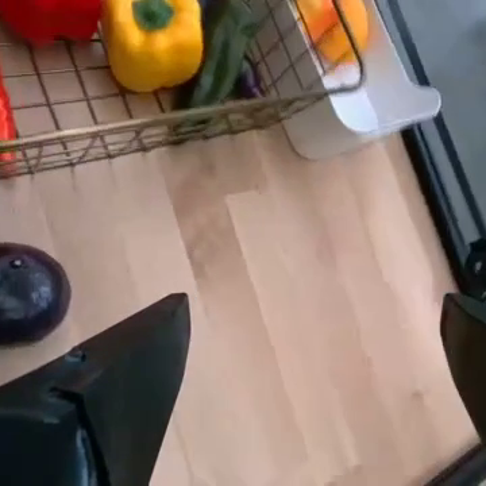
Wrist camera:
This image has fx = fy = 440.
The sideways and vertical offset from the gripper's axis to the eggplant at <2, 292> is 16.8 centimeters to the left and 5.6 centimeters down.
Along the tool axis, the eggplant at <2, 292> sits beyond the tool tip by 12.5 centimeters.
